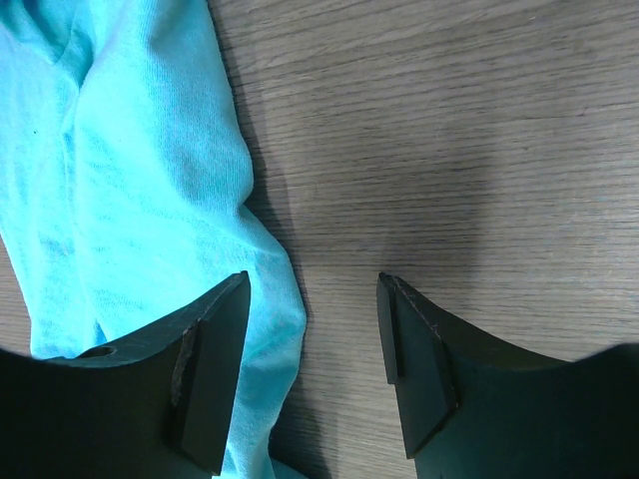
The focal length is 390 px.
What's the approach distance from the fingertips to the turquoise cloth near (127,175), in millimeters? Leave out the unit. 37
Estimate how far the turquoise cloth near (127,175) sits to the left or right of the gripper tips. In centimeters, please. left 7.5
